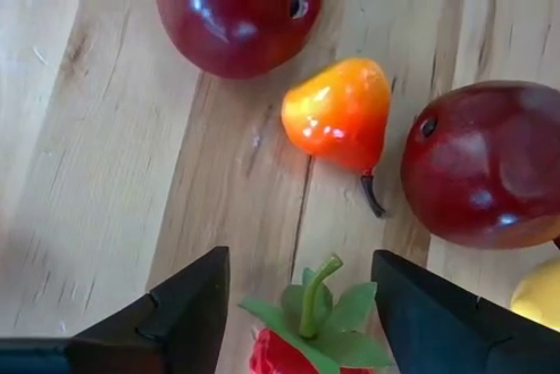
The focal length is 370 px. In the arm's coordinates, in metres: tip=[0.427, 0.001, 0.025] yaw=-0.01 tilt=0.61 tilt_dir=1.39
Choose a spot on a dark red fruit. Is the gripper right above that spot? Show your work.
Dark red fruit: at (500, 161)
Spot straight below the gripper: (302, 272)
Error right in the picture ≈ 0.040 m
Error up in the picture ≈ 0.022 m
Picture right, in the arm's axes = (cos(yaw), sin(yaw)) = (cos(-0.01), sin(-0.01)) = (1.000, -0.010)
Picture up, in the arm's axes = (-sin(yaw), cos(yaw)) = (0.010, 1.000)
Move = error right × picture right + error up × picture up = 0.040 × (1.000, -0.010) + 0.022 × (0.010, 1.000) = (0.040, 0.022) m
Target = tip + move = (0.427, 0.001) + (0.040, 0.022) = (0.467, 0.023) m
Length of the move = √(0.040² + 0.022²) = 0.046 m
Lined up (within 0.02 m)? 0.046 ≥ 0.02, so no
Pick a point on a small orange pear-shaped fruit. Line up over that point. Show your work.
Small orange pear-shaped fruit: at (341, 111)
Spot straight below the gripper: (302, 272)
Error right in the picture ≈ 0.007 m
Error up in the picture ≈ 0.040 m
Picture right, in the arm's axes = (cos(yaw), sin(yaw)) = (cos(-0.01), sin(-0.01)) = (1.000, -0.010)
Picture up, in the arm's axes = (-sin(yaw), cos(yaw)) = (0.010, 1.000)
Move = error right × picture right + error up × picture up = 0.007 × (1.000, -0.010) + 0.040 × (0.010, 1.000) = (0.007, 0.040) m
Target = tip + move = (0.427, 0.001) + (0.007, 0.040) = (0.434, 0.041) m
Length of the move = √(0.007² + 0.040²) = 0.041 m
Lined up before moving (within 0.02 m)? 0.041 ≥ 0.02, so no
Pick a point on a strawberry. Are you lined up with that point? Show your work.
Strawberry: at (310, 348)
Spot straight below the gripper: (302, 272)
Error right in the picture ≈ -0.003 m
Error up in the picture ≈ -0.020 m
Picture right, in the arm's axes = (cos(yaw), sin(yaw)) = (cos(-0.01), sin(-0.01)) = (1.000, -0.010)
Picture up, in the arm's axes = (-sin(yaw), cos(yaw)) = (0.010, 1.000)
Move = error right × picture right + error up × picture up = -0.003 × (1.000, -0.010) + (-0.020) × (0.010, 1.000) = (-0.003, -0.020) m
Target = tip + move = (0.427, 0.001) + (-0.003, -0.020) = (0.424, -0.019) m
Length of the move = √((-0.003)² + (-0.020)²) = 0.02022 m
Lined up (within 0.02 m)? 0.02022 ≥ 0.02, so no
